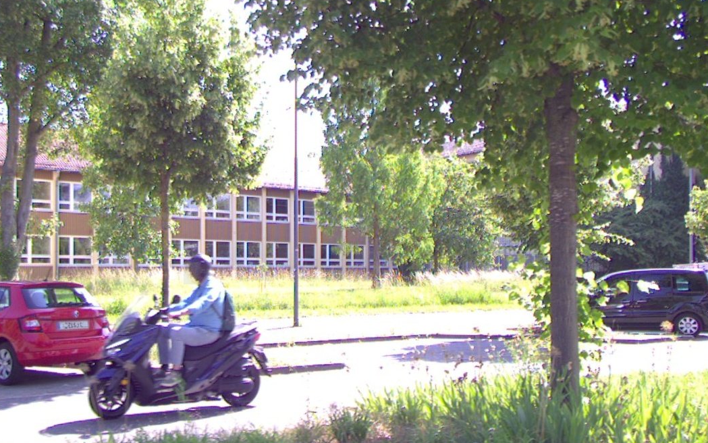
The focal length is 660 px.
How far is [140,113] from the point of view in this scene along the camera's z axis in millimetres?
10188

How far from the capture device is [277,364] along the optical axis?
747 centimetres

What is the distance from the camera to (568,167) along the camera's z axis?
543 cm

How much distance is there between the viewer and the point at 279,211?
55231 millimetres

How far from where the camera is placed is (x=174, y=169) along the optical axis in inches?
438

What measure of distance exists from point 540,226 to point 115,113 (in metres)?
7.98

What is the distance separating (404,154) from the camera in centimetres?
639

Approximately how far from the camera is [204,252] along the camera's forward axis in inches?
1982

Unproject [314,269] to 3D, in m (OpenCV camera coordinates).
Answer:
(-3.46, 3.97, 57.02)

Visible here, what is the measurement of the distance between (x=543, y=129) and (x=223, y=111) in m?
6.36

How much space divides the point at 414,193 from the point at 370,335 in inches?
751

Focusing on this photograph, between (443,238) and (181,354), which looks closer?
(181,354)

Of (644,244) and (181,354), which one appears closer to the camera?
(181,354)

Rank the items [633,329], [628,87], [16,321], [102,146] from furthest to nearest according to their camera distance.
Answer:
1. [633,329]
2. [102,146]
3. [16,321]
4. [628,87]

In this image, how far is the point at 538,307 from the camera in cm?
564

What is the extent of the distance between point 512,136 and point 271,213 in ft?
160

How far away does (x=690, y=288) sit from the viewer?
18.9m

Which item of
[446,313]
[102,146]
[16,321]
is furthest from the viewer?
[446,313]

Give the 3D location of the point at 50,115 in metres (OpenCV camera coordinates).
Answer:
(-10.34, -3.52, 21.65)

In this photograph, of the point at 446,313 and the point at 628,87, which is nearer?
the point at 628,87

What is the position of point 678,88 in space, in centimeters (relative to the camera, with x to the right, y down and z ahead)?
(206, -81, 471)

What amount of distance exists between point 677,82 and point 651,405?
2.19 m

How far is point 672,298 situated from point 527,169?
15.0 metres
